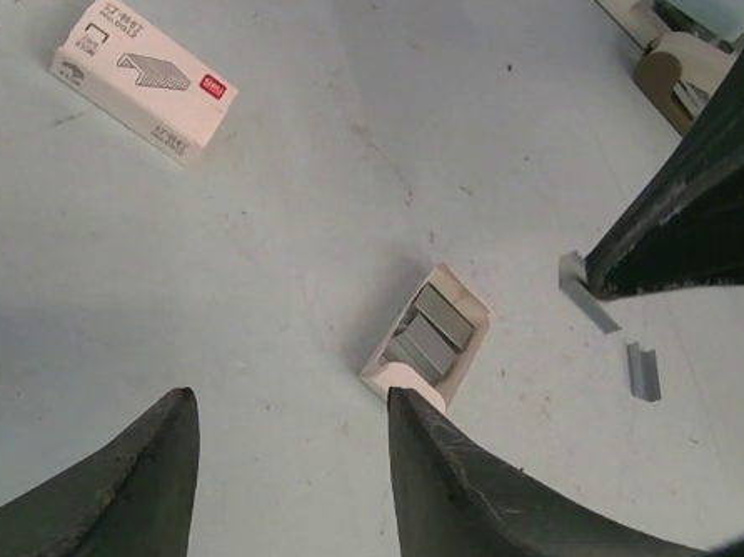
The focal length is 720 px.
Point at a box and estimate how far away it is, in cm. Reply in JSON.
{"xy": [120, 60], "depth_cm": 22.8}
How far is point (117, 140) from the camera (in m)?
0.239
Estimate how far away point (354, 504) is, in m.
0.236
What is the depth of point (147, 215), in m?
0.235
